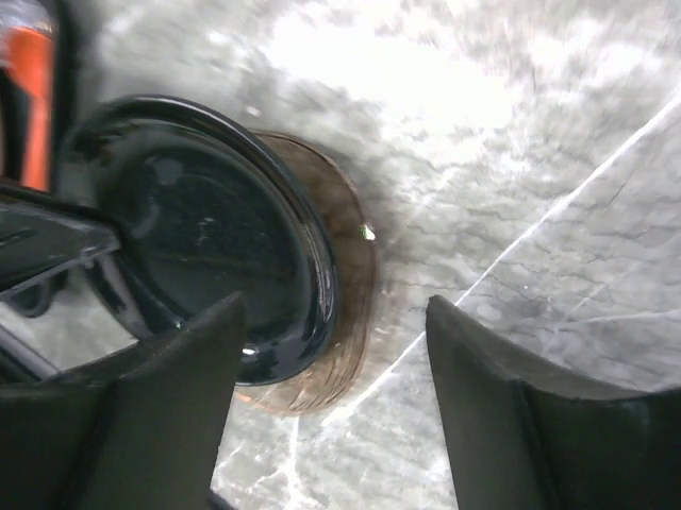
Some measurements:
> For this image, determine the depth of pixel (333,492). Report lengths in inches. Just the number.
9
> How far back from the lens is the plate @ (202,244) in inches? Just the number.
8
> Which object has the greater depth, pixel (612,79) or pixel (441,451)?
pixel (441,451)
> Next, the distance between pixel (333,492) and the plate @ (202,244). Report lengths in inches. Just the number.
6
> What's the distance to pixel (359,483) from the camera position in inches? Just the number.
9
> How far would I have to move to get from pixel (117,205) to pixel (441,451) in a straight line in inches? Just the number.
8
> Estimate how far from the lens pixel (117,205) is. Report lengths in inches. Just the number.
9
